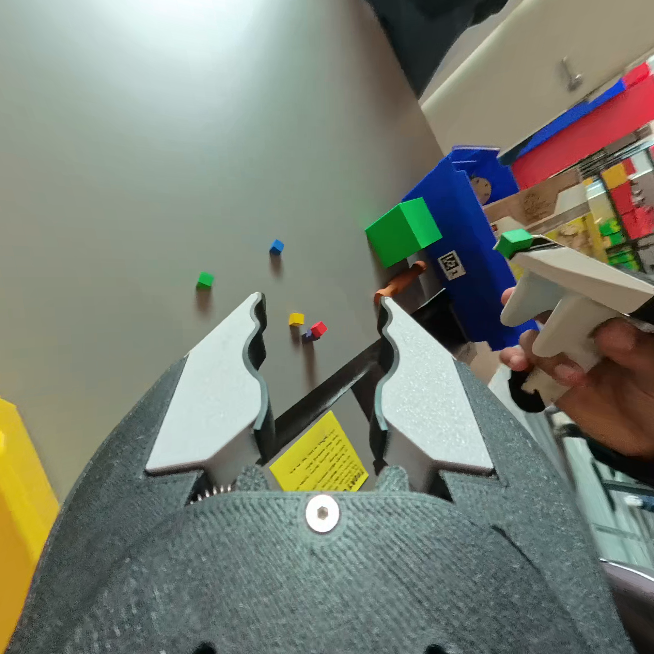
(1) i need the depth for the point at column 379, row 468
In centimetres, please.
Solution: I'd say 28.6 centimetres.
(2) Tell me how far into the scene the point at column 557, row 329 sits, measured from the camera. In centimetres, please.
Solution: It's roughly 15.9 centimetres from the lens.
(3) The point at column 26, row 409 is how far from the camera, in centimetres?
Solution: Around 15.6 centimetres.
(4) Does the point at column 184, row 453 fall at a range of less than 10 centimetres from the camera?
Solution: Yep.
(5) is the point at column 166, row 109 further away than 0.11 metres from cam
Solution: Yep.
